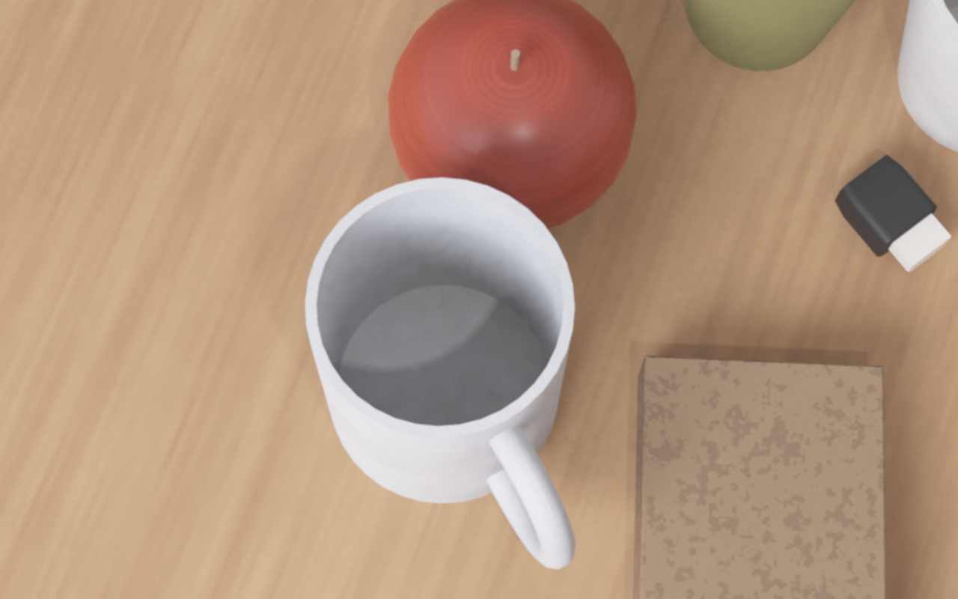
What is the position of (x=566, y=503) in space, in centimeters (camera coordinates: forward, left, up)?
(63.6, -2.8, -6.4)

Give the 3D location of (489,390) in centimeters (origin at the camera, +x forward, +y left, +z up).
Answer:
(64.2, -0.3, -2.9)

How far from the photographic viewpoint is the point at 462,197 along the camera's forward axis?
0.566m

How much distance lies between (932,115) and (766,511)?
14.3cm

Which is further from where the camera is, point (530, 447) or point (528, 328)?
point (528, 328)

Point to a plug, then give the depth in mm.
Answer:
[892, 213], 646 mm

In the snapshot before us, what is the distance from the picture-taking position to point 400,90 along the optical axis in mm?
617

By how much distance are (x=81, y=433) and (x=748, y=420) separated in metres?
0.209

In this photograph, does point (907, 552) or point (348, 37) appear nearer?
point (907, 552)

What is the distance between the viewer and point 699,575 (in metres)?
0.602

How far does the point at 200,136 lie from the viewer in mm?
669

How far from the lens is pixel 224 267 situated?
65.7cm

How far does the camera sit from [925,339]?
652mm

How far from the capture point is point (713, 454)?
0.612 meters

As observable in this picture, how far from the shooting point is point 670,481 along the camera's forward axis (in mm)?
610

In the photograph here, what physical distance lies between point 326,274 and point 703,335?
0.480 feet

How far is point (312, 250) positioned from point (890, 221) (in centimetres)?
18.6

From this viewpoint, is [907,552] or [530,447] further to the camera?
[907,552]
